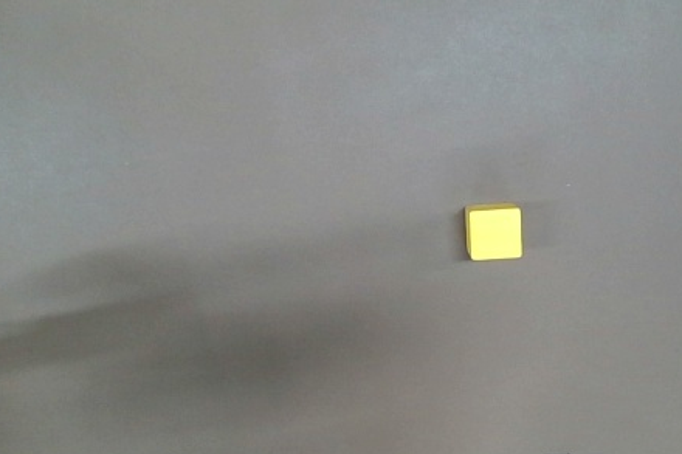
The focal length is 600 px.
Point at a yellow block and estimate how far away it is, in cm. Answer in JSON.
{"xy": [493, 231], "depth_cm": 58.6}
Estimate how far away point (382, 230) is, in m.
0.64
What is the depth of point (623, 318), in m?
0.65
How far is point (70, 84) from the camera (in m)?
0.61
